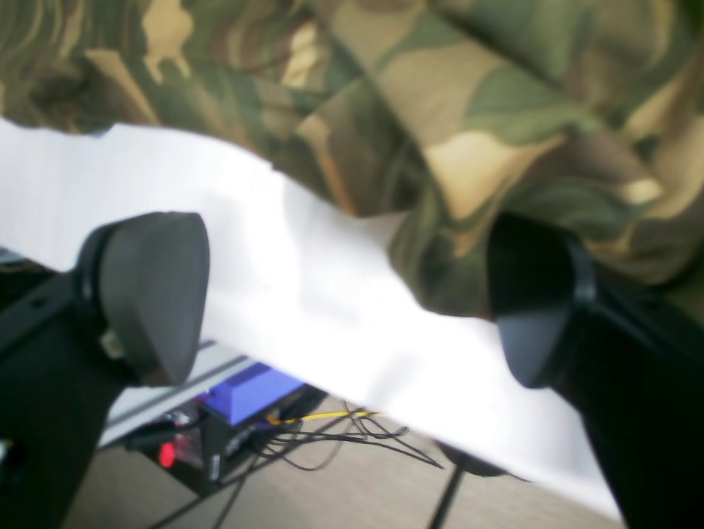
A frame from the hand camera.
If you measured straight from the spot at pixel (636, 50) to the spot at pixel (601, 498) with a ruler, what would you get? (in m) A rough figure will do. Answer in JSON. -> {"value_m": 0.13}
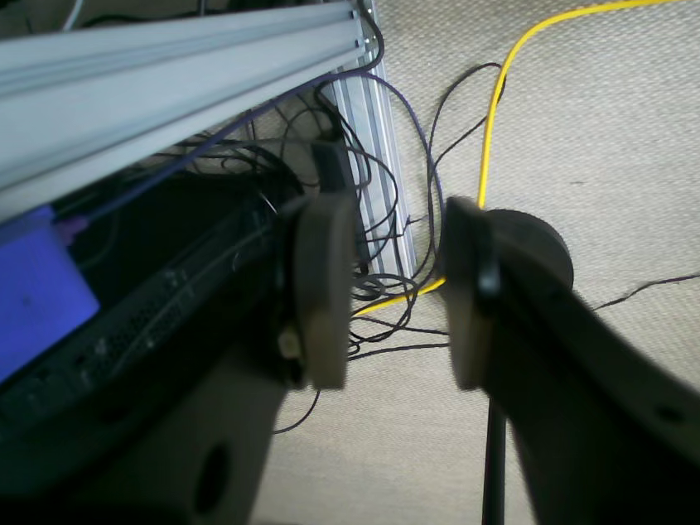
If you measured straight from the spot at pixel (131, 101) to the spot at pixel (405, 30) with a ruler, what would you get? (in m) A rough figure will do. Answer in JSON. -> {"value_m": 0.44}
